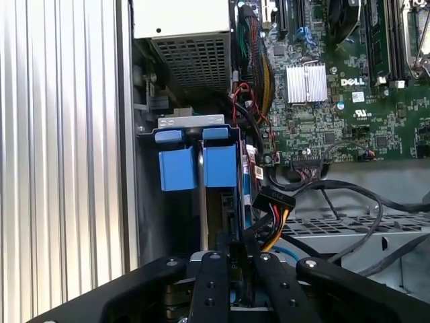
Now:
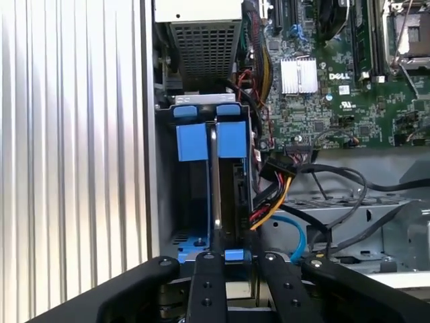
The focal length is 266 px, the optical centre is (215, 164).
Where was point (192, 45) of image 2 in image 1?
[180, 59]
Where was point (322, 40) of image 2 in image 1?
[332, 43]
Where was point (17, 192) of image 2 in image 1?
[19, 208]
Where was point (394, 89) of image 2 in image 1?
[416, 95]
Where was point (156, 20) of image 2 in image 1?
[135, 36]
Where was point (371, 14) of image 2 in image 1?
[389, 11]
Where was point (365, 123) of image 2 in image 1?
[382, 133]
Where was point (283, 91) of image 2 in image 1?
[289, 101]
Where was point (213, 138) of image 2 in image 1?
[201, 163]
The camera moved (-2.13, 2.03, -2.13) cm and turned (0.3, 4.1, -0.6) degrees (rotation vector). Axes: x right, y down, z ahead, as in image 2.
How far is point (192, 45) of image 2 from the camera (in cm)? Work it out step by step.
In image 1: (180, 59)
Lens distortion: small
Without the rotation = (180, 59) rotated by (-0.3, -4.1, 0.6) degrees = (162, 59)
Disparity in x = 162 - 192 = -30 px
Pixels from centre = 162 - 215 = -53 px
Depth = (focal length * move right - pixels from centre * move ahead) / disparity = (266 * (-2.13) - (-53) * (-2.13)) / (-30) = (-566.58 - 112.89) / (-30) = -679.47 / (-30) = 22.6 cm
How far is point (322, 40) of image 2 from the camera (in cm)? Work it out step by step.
In image 1: (332, 43)
Lens distortion: small
Without the rotation = (332, 43) rotated by (-0.3, -4.1, 0.6) degrees = (311, 49)
Disparity in x = 311 - 322 = -11 px
Pixels from centre = 311 - 215 = 96 px
Depth = (focal length * move right - pixels from centre * move ahead) / disparity = (266 * (-2.13) - 96 * (-2.13)) / (-11) = (-566.58 - (-204.48)) / (-11) = -362.1 / (-11) = 32.9 cm
